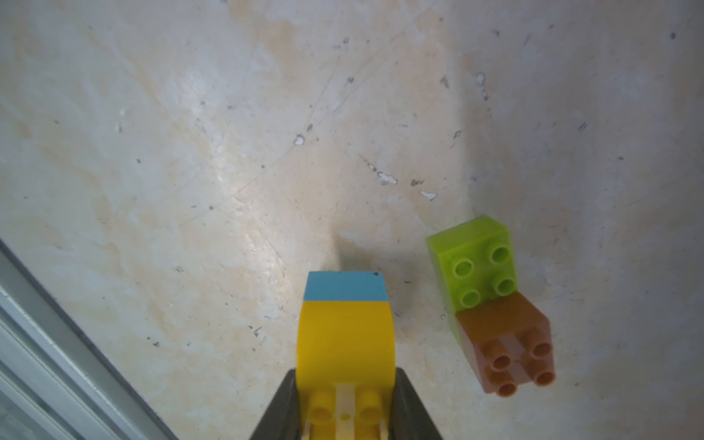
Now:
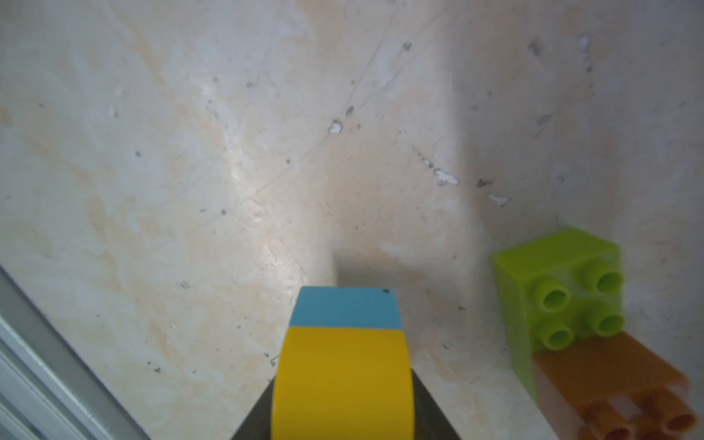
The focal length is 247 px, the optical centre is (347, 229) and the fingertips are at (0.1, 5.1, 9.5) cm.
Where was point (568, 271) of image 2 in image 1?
[473, 247]
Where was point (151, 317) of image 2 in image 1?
[150, 298]
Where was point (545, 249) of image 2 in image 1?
[461, 232]
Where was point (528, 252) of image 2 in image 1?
[450, 235]
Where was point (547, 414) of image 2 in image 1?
[469, 360]
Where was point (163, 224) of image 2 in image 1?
[160, 218]
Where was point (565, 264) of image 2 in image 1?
[471, 242]
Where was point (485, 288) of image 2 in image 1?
[424, 265]
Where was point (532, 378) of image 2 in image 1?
[458, 332]
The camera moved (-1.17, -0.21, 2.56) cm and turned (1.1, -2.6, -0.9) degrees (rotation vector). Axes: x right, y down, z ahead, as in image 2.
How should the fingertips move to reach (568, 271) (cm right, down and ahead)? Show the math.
In image 1: (473, 247)
Lens distortion: small
With the camera's turn undone = (473, 247) rotated by (-1.1, 2.6, 0.9) degrees = (487, 254)
Shift in x = 487 - 568 = -81 px
Pixels from centre = 487 - 347 = 140 px
Depth = (focal length × move right - pixels from centre × move ahead) / shift = (247 × (-1.17) - 140 × 2.56) / (-81) = (-288.99 - 358.4) / (-81) = -647.39 / (-81) = 8.0 cm
Right of the camera = (x - centre x) × depth / focal length = (568 - 347) × 8.0 / 247 = 7.2 cm
Down from the camera = (y - centre y) × depth / focal length = (271 - 229) × 8.0 / 247 = 1.4 cm
Offset = (right, down, depth) - fingertips = (7.2, 1.4, 8.0) - (0.1, 5.1, 9.5) = (7.1, -3.7, -1.5) cm
Is that point where the fingertips would close? no
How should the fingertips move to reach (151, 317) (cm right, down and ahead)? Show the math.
In image 1: (150, 298)
Lens distortion: small
With the camera's turn undone = (150, 298) rotated by (-1.1, 2.6, 0.9) degrees = (166, 298)
Shift in y = 298 - 317 = -19 px
Pixels from centre = 298 - 229 = 69 px
Depth = (focal length × move down - pixels from centre × move ahead) / shift = (247 × (-0.21) - 69 × 2.56) / (-19) = (-51.87 - 176.64) / (-19) = -228.51 / (-19) = 12.0 cm
Right of the camera ≈ -9.5 cm
Down from the camera ≈ 4.0 cm
Offset = (right, down, depth) - fingertips = (-9.5, 4.0, 12.0) - (0.1, 5.1, 9.5) = (-9.6, -1.1, 2.5) cm
Is that point where the fingertips would close? no
